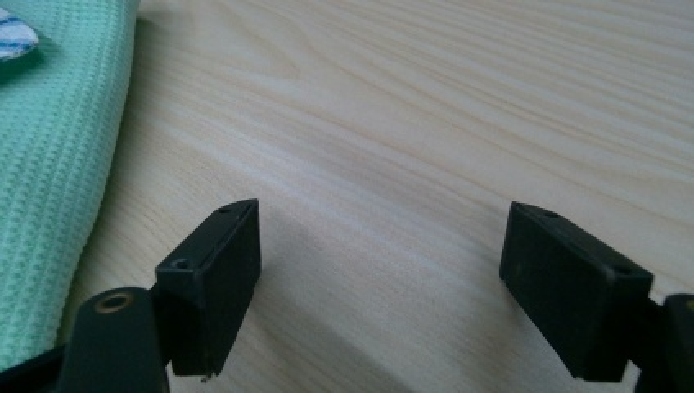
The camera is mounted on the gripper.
The surface at x=599, y=35 is how far from the surface at x=108, y=190? No need to be exact. -> 210 mm
How far does the surface at x=545, y=125 lie from the point of view of this shot? No need to be exact. -> 133 mm
distance from camera to the surface at x=108, y=190? No need to be exact. -> 120 mm
